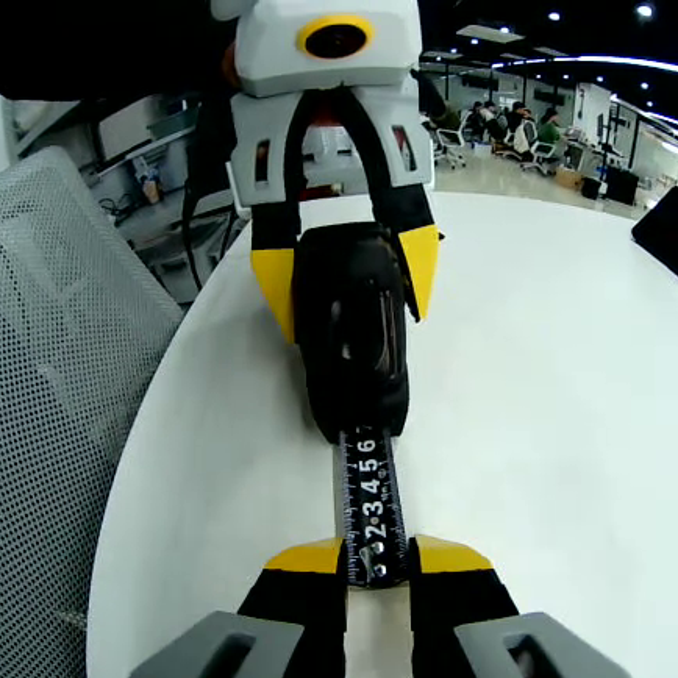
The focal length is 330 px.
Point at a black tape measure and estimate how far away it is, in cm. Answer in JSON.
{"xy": [372, 503], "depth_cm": 12.4}
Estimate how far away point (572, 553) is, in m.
0.112
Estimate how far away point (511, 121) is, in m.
3.268
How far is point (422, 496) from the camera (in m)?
0.139
